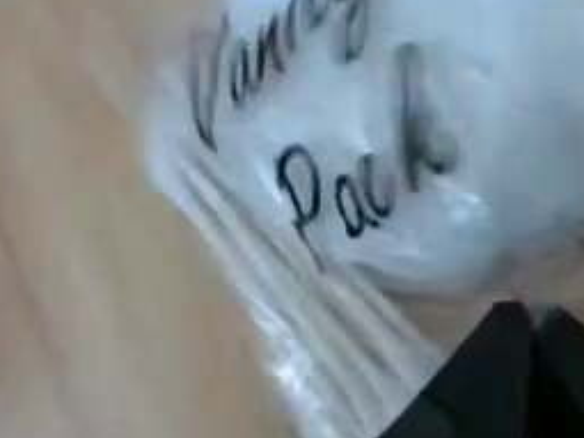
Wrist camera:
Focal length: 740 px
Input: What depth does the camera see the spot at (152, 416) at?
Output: 15.3 cm
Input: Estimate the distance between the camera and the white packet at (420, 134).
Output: 10.3 cm
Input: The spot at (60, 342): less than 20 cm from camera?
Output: yes
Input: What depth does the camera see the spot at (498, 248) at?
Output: 10.5 cm
